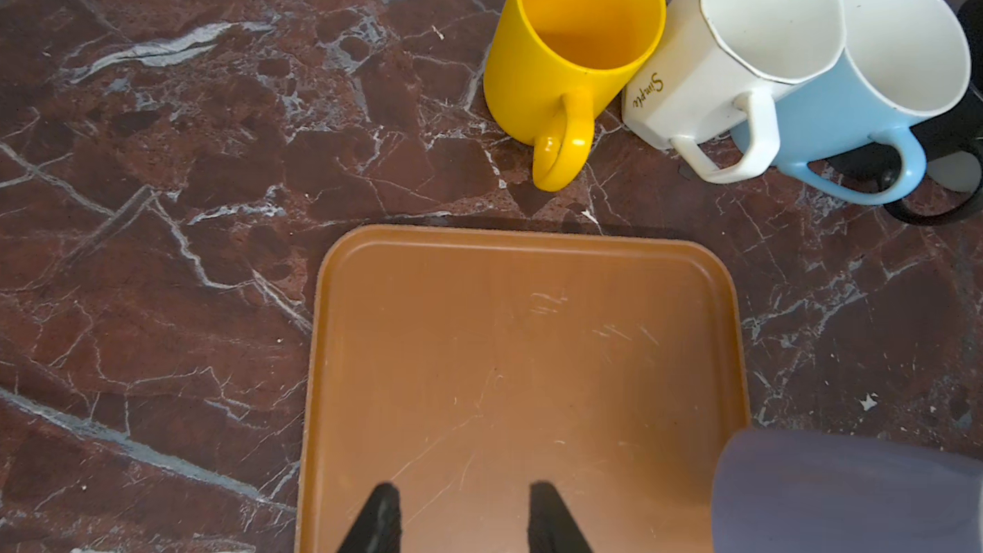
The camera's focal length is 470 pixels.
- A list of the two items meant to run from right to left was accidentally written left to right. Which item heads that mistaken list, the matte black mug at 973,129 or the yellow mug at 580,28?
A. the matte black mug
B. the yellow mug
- B
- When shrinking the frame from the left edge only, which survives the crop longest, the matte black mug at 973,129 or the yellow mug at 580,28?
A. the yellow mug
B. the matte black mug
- B
